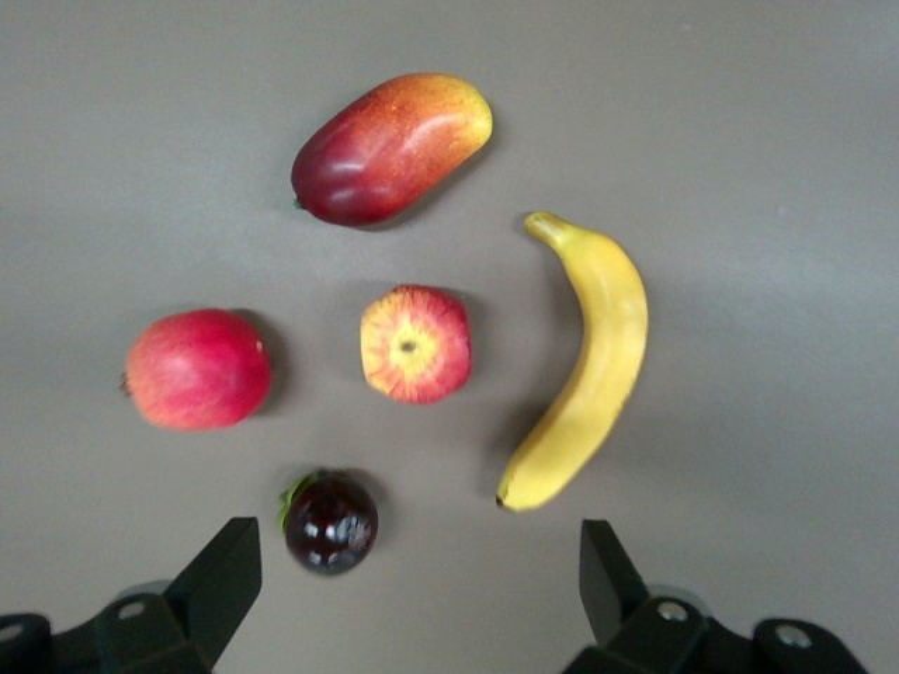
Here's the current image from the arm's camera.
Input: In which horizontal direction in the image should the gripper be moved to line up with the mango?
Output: left
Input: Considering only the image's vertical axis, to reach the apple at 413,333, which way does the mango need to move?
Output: down
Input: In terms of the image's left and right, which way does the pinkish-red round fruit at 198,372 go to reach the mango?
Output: right
